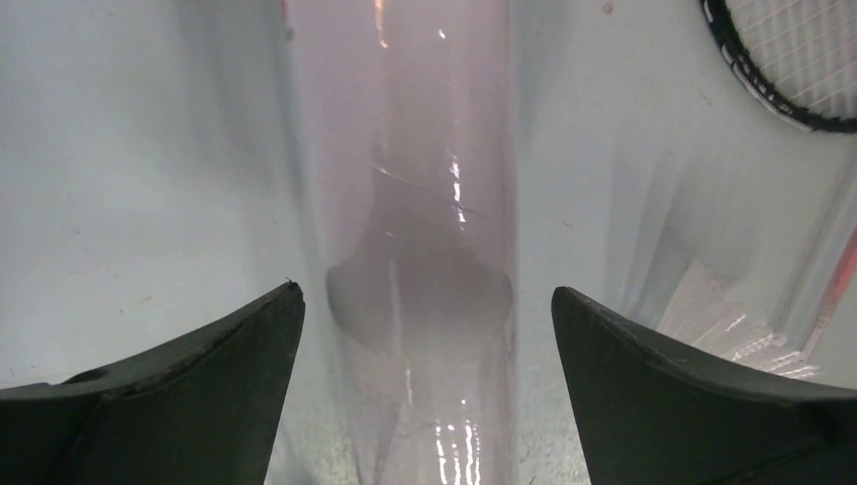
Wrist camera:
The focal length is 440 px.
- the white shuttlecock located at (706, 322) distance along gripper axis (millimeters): 30
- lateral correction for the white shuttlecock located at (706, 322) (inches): 5.8 right
